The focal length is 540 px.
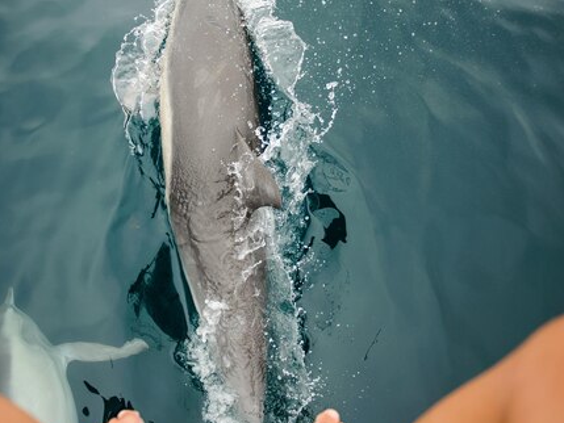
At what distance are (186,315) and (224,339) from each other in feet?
1.73

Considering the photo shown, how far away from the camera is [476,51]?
6164 millimetres

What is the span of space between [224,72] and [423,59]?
2.58 metres

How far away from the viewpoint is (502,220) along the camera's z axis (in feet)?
16.1

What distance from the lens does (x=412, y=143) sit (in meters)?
5.32

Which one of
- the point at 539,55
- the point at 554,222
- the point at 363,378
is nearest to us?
the point at 363,378

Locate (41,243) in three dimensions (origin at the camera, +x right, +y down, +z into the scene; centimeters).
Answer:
(-208, 28, 450)

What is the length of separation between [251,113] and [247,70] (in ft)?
1.57

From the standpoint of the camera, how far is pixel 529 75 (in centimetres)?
604

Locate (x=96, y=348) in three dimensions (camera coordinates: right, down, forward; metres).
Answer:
(-1.39, 1.03, 3.97)

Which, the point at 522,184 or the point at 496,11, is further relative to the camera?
the point at 496,11

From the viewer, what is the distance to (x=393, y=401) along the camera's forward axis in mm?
3941

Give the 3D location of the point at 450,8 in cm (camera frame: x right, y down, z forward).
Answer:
(204, -248, 661)

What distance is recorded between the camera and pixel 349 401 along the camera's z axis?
3880mm

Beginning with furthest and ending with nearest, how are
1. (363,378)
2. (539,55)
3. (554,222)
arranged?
(539,55), (554,222), (363,378)

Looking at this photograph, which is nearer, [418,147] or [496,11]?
[418,147]

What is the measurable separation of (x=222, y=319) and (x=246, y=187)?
97cm

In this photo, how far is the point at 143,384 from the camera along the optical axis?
3.88 m

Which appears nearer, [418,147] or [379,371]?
[379,371]

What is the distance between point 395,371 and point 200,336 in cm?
145

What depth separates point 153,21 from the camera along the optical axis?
6.11 m

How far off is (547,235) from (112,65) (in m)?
4.64

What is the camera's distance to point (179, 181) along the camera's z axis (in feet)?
14.4
